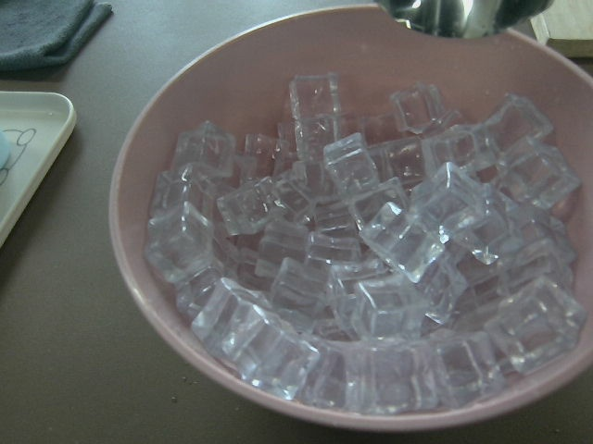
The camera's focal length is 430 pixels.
In this picture, how far from the camera is the spot at pixel x=363, y=14? (Unit: meters) No need to be exact. Answer: roughly 0.22 meters
Which one is closer to the lens, the spot at pixel x=407, y=225 or the spot at pixel x=399, y=354, in this image? Answer: the spot at pixel x=399, y=354
depth from camera for the spot at pixel x=334, y=387
(Unit: meters) No need to be exact. Answer: roughly 0.14 meters
Estimate, in the real 3D scene, the distance from the spot at pixel x=363, y=14 to the spot at pixel x=168, y=425. (Unit: meters) No need to be exact. Answer: roughly 0.23 meters
